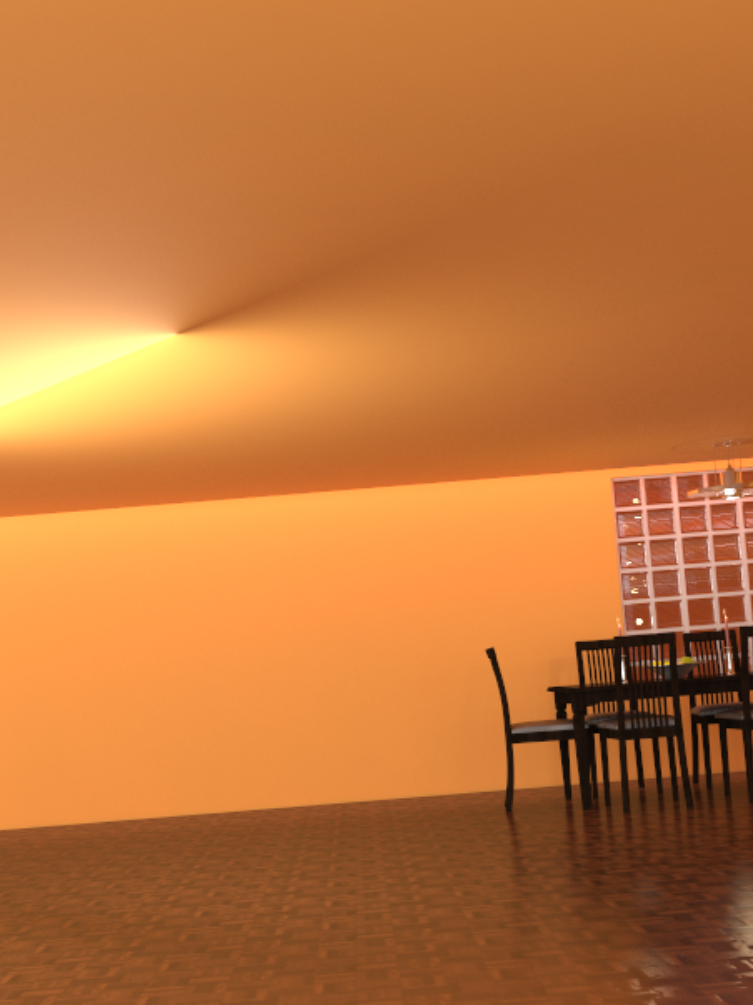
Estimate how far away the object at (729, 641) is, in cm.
729.1
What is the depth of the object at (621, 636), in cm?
720.6
